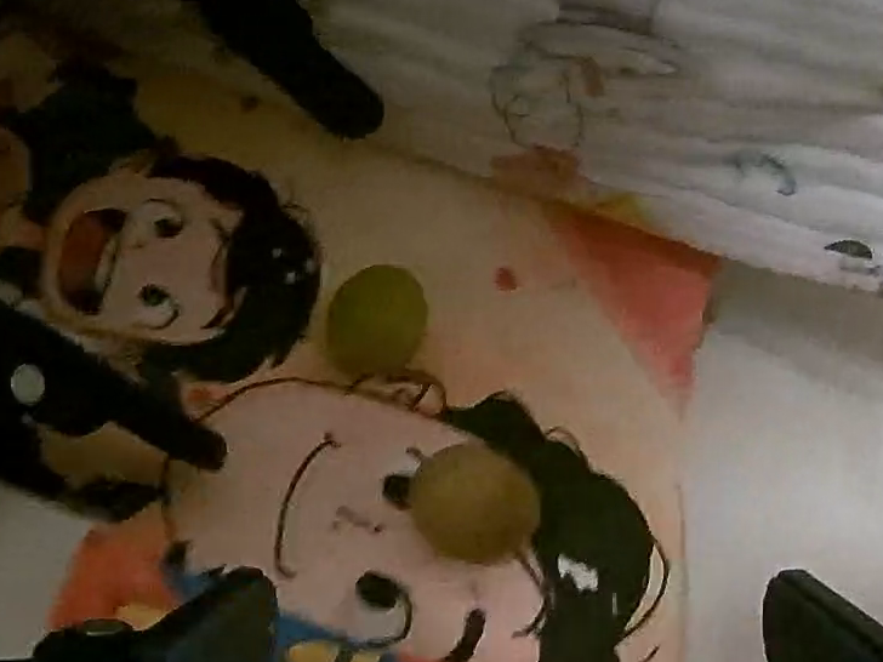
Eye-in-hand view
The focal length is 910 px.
Does a 0.02 m opening suffice to grasp the brownish fruit at x=478, y=500 across its width? Reply YES or NO. NO
Would the green fruit at x=375, y=315 go between two walls 0.014 m apart? Reply YES or NO. NO
Please tell me the depth of the green fruit at x=375, y=315 as seen from the camera. 0.240 m
Report the point-to-point distance between the green fruit at x=375, y=315 and the brownish fruit at x=478, y=500. 0.058 m
